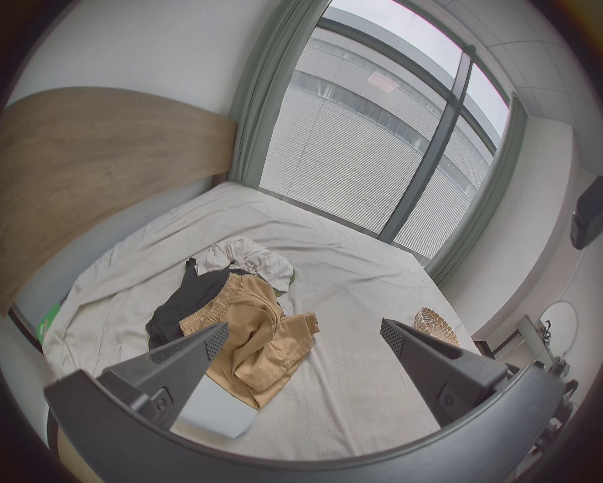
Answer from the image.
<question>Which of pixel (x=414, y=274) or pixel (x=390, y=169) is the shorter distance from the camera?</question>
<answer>Pixel (x=414, y=274)</answer>
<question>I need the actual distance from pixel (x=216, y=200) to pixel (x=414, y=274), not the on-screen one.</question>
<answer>Approx. 1.522 m</answer>
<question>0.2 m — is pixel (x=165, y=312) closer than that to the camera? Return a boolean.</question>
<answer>False</answer>
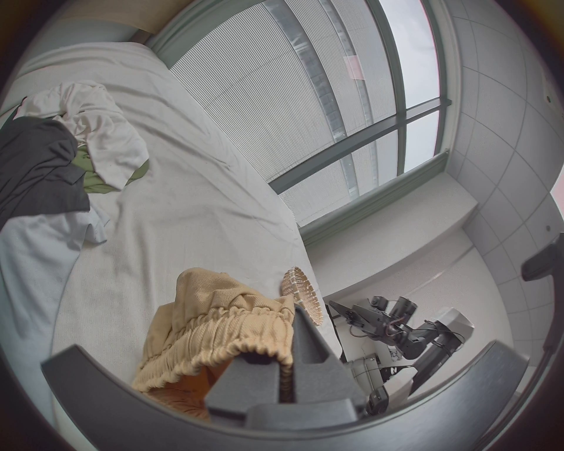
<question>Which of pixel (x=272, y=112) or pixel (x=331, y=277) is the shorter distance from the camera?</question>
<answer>Pixel (x=272, y=112)</answer>
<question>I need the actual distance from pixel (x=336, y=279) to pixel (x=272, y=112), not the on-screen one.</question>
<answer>Approx. 2.027 m</answer>
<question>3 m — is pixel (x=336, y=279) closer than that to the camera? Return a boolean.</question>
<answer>True</answer>
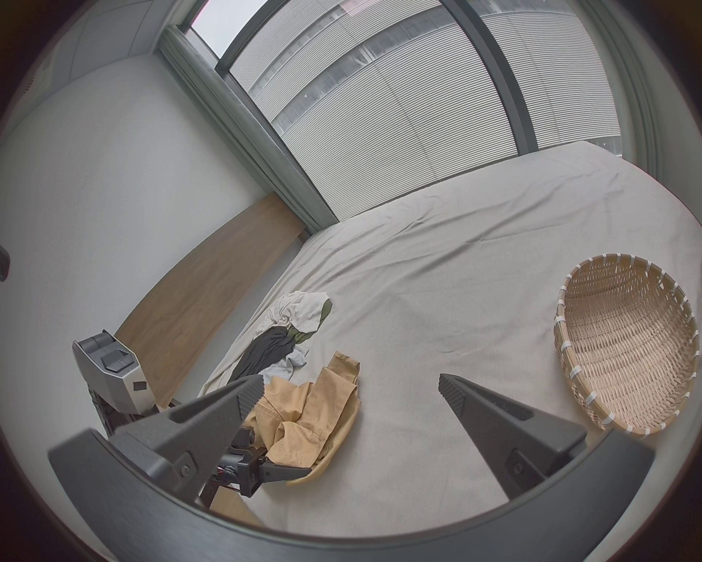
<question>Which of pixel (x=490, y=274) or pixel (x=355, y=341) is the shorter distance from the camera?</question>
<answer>Pixel (x=490, y=274)</answer>
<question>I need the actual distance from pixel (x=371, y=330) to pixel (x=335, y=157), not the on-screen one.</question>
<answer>Approx. 1.213 m</answer>
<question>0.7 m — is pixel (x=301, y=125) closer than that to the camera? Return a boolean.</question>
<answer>False</answer>
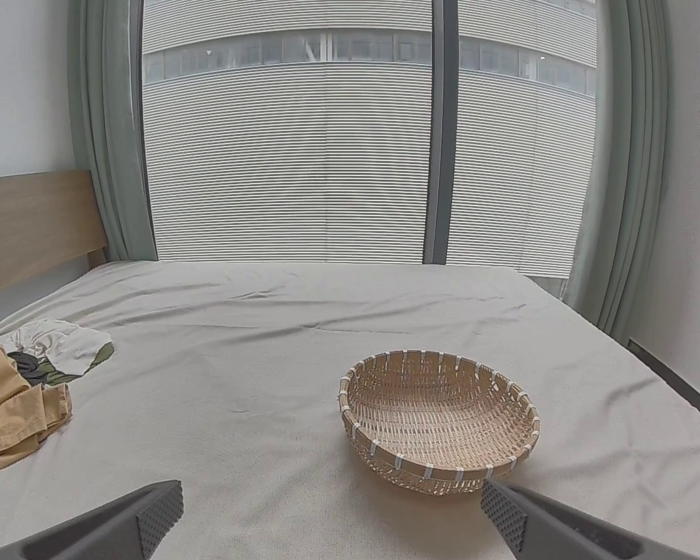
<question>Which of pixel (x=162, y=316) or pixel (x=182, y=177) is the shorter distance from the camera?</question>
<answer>Pixel (x=162, y=316)</answer>
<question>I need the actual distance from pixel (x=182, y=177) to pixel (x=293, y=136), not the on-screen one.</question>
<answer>Approx. 0.575 m</answer>
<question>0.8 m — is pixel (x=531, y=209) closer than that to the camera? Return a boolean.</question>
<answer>False</answer>
